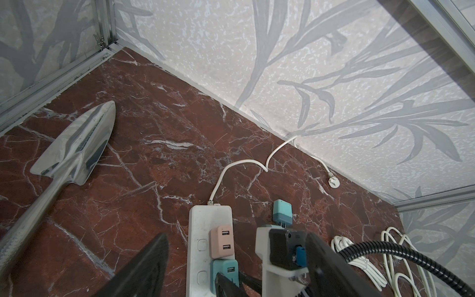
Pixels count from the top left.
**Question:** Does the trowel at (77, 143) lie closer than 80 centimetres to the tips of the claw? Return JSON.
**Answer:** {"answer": true}

